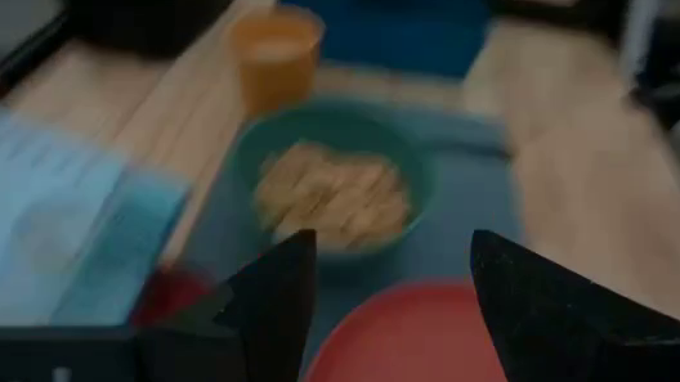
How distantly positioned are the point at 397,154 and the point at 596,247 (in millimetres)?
203

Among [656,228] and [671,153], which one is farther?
[671,153]

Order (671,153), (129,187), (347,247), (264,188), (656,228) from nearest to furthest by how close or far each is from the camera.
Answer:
(129,187) → (347,247) → (264,188) → (656,228) → (671,153)

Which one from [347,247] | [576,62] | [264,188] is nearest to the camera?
[347,247]

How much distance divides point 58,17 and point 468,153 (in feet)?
1.622

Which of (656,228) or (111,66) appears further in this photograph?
(111,66)

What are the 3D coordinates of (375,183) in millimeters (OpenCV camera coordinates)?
(29, -6, 339)

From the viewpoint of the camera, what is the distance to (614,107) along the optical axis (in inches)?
20.25

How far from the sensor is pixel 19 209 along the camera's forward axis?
17.9 centimetres

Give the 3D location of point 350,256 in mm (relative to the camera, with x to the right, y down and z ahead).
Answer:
(8, 48, 308)

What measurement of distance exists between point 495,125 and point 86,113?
430mm

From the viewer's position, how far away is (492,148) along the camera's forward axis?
0.439 m

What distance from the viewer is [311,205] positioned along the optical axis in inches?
12.66

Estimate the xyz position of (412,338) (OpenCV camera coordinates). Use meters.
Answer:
(0.050, 0.101, 0.284)

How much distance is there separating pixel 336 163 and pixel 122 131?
21.6 cm

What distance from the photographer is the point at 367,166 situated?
1.160ft

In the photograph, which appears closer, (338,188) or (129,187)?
(129,187)

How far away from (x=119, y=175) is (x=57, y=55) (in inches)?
15.78

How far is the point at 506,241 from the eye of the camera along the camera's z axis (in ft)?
0.312

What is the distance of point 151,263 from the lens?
0.184m

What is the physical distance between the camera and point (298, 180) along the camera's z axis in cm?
33.6

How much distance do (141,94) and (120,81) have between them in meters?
0.034

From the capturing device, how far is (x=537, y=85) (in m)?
0.530
